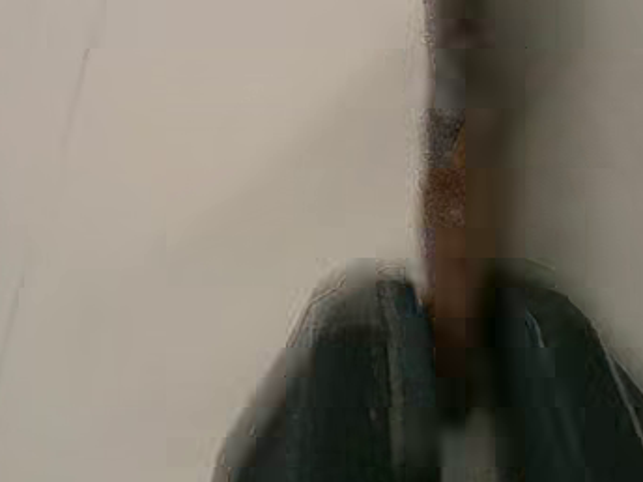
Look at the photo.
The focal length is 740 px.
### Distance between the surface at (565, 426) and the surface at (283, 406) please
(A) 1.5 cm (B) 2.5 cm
(B)

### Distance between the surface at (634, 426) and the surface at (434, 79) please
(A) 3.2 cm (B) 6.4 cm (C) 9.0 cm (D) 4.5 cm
(D)

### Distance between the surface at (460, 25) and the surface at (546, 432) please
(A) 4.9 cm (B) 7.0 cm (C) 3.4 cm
(A)

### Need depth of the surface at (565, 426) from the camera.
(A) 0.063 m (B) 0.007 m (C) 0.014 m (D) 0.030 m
(A)

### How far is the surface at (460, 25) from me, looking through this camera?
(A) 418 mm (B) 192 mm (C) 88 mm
(C)

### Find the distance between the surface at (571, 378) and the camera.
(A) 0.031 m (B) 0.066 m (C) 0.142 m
(B)

